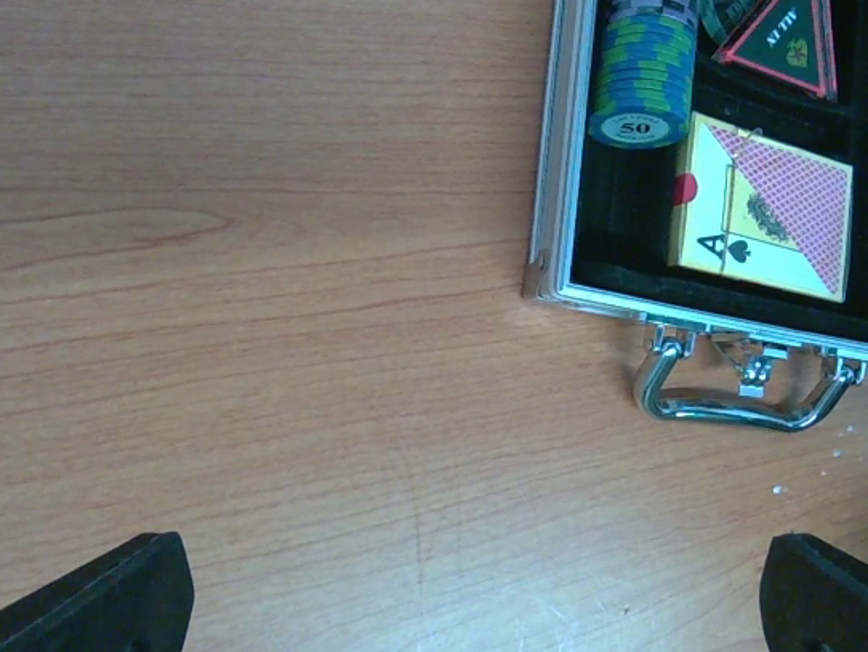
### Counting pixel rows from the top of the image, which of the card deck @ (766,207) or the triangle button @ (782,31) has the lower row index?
the triangle button

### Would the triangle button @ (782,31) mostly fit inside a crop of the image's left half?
no

